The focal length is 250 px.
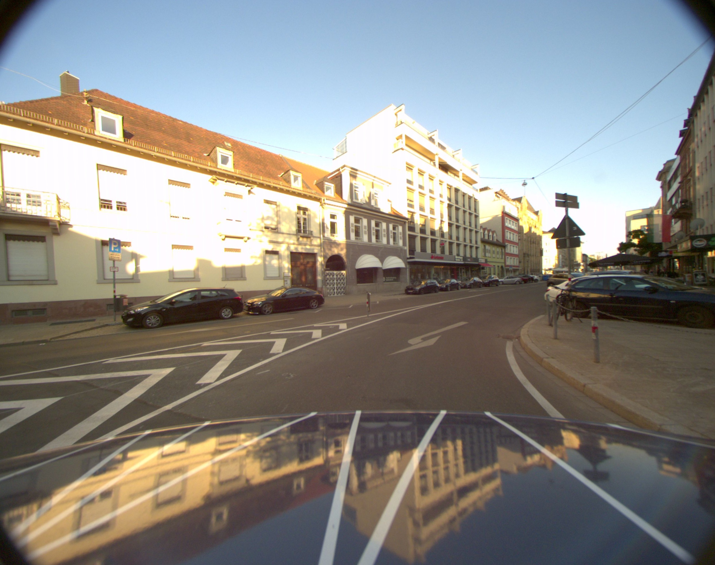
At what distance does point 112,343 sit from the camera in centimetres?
799

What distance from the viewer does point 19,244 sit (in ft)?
34.1

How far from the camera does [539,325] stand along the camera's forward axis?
26.2 feet

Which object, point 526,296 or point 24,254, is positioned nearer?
point 24,254

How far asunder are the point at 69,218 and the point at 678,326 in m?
22.1

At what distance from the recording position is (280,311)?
532 inches

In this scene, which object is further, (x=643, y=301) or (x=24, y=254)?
(x=24, y=254)

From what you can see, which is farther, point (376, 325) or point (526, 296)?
point (526, 296)

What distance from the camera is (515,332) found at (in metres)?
7.91

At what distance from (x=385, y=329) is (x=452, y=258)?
99.2 feet

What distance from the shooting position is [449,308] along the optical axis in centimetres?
1370

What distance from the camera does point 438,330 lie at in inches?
332

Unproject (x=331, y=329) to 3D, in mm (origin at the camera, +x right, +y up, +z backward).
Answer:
(-941, -1540, -8684)

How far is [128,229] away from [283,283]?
350 inches

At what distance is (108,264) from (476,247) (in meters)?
48.2

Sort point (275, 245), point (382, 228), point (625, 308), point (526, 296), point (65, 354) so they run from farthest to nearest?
point (382, 228)
point (526, 296)
point (275, 245)
point (625, 308)
point (65, 354)

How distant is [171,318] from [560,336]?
13.3 m

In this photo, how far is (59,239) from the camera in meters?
11.0

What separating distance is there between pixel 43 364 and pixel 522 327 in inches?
518

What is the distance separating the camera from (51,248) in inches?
428

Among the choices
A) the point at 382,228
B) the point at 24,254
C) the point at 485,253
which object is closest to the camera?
the point at 24,254

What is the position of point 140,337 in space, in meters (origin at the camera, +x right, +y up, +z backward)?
(-7.57, -1.80, -8.70)

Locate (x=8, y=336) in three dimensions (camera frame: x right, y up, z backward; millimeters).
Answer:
(-12293, -1795, -8803)
